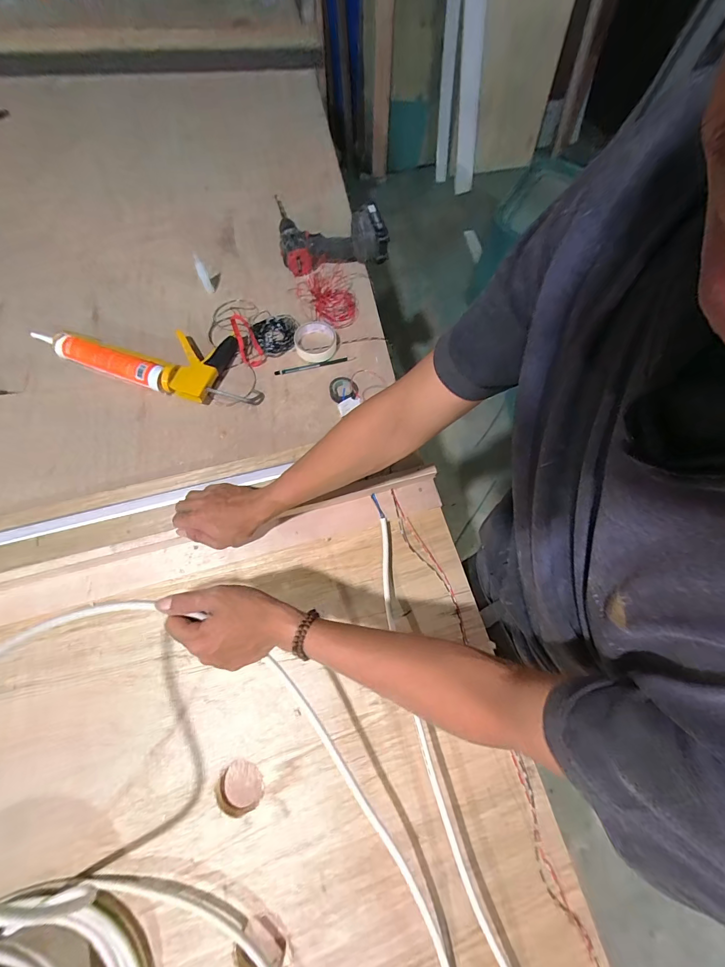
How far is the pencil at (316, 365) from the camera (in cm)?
71.5
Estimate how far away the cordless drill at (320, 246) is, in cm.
78.8
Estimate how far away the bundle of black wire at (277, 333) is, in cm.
72.4
